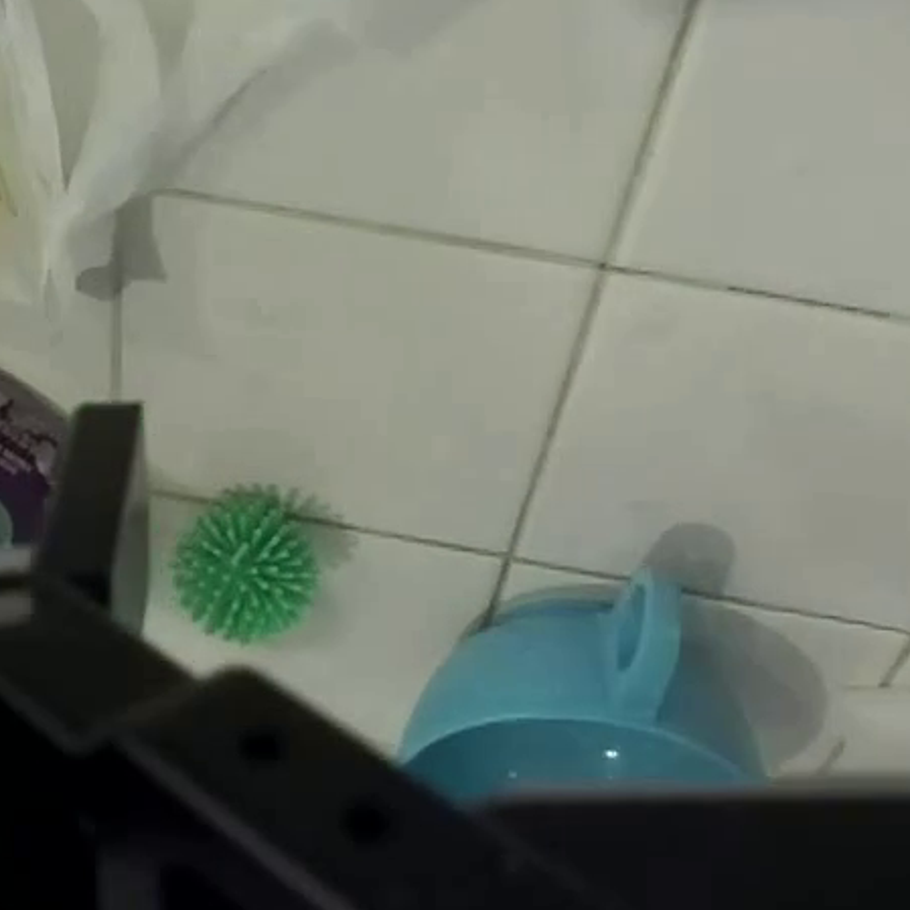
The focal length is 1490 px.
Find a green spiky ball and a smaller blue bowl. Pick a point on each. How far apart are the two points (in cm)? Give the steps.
Green spiky ball: pixel (246, 562), depth ≈ 38.4 cm
Smaller blue bowl: pixel (582, 696), depth ≈ 36.8 cm
Gap across the image ≈ 8.9 cm
Depth gap = 38.4 - 36.8 = 1.6 cm
Straight-line distance = √(gap across the image² + depth gap²) = √(8.9² + 1.6²) = 9.0 cm
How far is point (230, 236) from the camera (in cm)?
34.1
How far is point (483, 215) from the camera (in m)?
0.325
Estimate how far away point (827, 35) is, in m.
0.281
